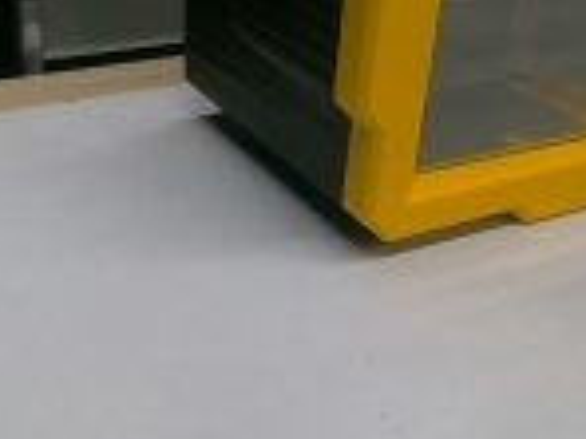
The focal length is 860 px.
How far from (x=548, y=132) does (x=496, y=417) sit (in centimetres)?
14.0

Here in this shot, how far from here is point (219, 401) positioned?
24.4 centimetres

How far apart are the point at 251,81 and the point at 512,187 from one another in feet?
0.36

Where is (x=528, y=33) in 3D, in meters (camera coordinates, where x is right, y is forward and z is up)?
(0.084, 0.314, 0.067)

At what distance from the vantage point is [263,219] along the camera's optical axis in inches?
13.09

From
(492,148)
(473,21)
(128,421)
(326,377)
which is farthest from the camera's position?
(492,148)

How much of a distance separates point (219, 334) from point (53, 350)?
0.168 ft

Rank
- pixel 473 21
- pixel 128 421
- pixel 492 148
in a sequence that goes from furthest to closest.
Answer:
pixel 492 148
pixel 473 21
pixel 128 421

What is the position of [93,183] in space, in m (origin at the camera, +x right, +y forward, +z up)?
(-0.083, 0.349, 0.015)

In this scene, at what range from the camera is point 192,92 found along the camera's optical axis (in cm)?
43.6

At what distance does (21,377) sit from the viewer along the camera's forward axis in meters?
0.25

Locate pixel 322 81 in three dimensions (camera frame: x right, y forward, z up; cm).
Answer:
(1.0, 30.1, 4.8)

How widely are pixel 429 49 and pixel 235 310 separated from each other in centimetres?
10.4

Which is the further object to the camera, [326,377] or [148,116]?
[148,116]

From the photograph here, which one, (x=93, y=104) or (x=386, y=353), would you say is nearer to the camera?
(x=386, y=353)

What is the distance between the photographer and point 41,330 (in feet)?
0.87

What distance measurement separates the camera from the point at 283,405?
243 millimetres

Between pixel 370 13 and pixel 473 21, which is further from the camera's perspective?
pixel 473 21

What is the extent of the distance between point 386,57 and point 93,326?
0.12 m

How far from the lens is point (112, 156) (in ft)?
1.22

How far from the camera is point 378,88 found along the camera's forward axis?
27.2 centimetres

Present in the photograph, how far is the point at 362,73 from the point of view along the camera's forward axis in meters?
0.27
